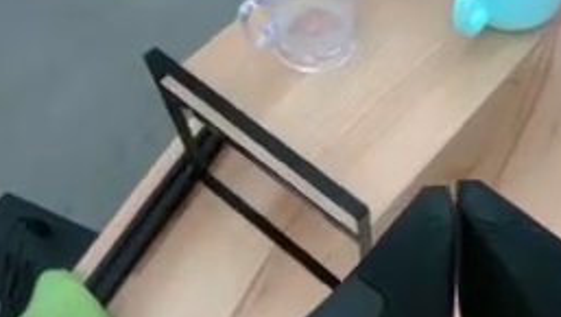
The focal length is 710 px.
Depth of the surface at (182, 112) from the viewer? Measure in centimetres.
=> 58.4 centimetres
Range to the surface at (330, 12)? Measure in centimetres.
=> 55.4 centimetres
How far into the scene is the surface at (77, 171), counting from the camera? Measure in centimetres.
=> 171.8 centimetres
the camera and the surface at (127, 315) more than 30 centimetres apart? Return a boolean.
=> True
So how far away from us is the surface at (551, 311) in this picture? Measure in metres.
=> 0.064 metres
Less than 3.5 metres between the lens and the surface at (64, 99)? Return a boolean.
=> True
